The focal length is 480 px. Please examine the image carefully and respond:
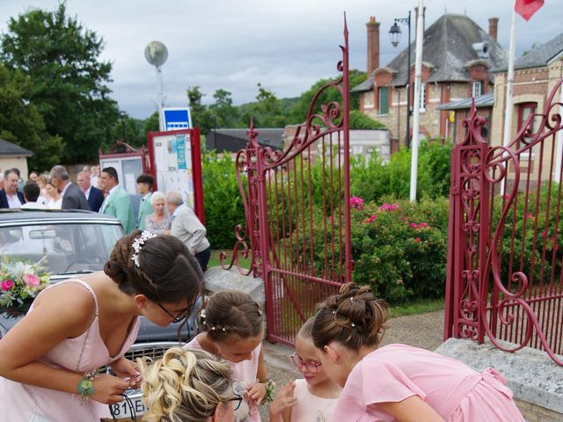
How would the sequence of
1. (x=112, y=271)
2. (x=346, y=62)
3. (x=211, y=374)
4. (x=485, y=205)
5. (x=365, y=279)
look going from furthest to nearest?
(x=365, y=279) → (x=346, y=62) → (x=485, y=205) → (x=112, y=271) → (x=211, y=374)

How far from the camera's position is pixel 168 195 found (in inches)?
255

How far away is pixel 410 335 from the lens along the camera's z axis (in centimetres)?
573

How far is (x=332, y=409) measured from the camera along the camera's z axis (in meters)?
2.51

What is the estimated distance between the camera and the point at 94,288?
1.96 meters

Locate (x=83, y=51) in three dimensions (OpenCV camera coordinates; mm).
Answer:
(-18325, -14750, 44219)

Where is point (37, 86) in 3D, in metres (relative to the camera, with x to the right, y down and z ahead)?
(-20.51, -10.46, 40.22)

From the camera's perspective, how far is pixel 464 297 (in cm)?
354

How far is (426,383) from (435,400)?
0.19 feet

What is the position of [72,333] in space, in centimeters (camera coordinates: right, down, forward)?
(-83, 49, 190)

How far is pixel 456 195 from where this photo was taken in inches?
133

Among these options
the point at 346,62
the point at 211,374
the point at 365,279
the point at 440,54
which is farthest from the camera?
the point at 440,54

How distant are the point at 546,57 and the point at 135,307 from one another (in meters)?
19.8

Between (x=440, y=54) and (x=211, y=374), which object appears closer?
(x=211, y=374)

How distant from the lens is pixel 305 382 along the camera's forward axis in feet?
8.58

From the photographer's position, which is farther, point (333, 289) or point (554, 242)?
point (333, 289)

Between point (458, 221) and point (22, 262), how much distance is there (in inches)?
145

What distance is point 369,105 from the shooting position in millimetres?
48906

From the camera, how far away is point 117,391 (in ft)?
6.68

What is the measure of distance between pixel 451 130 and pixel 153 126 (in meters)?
37.4

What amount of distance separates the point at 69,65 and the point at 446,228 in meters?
44.0

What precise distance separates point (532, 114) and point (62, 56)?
158ft

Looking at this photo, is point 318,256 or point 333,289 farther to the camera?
point 318,256
